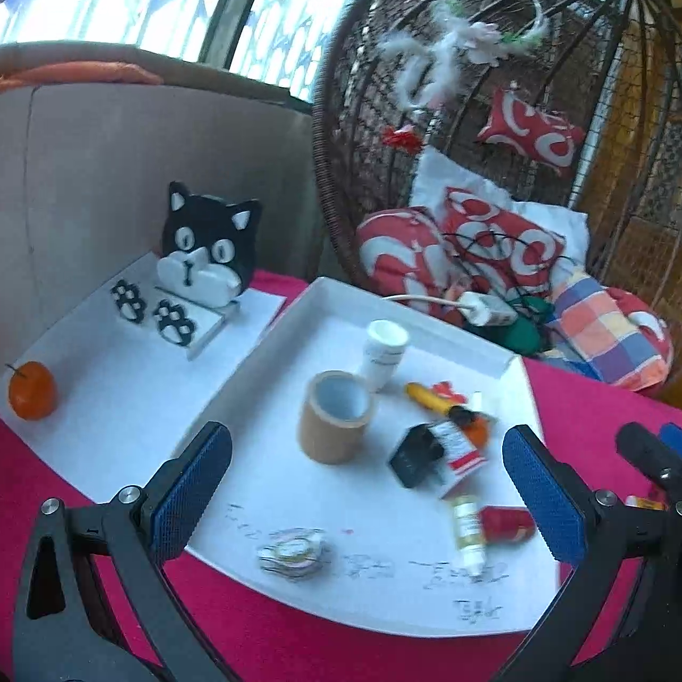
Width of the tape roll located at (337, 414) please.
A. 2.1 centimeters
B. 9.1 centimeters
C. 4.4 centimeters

C.

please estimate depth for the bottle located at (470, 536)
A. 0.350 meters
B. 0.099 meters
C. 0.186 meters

C.

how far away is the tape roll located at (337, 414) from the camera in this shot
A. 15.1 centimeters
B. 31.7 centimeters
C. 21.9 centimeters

C.

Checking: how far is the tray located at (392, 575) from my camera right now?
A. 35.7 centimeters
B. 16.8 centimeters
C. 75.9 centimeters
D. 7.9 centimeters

B.

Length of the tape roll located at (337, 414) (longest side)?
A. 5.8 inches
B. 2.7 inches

B.

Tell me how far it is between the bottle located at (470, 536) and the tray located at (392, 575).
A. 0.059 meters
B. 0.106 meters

A.

